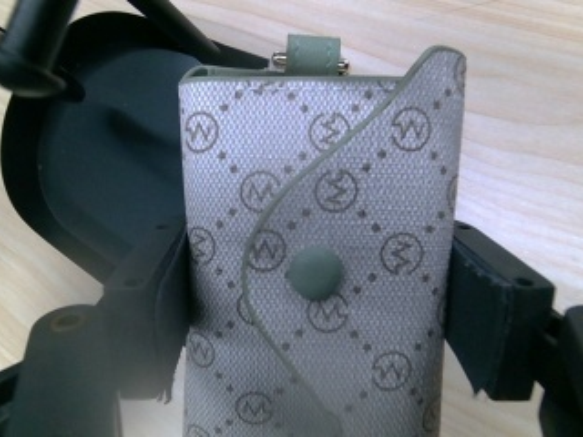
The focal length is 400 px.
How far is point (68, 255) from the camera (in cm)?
23.9
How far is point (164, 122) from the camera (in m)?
0.26
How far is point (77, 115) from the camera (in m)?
0.29
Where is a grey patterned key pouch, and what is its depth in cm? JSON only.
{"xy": [319, 150], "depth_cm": 7.5}
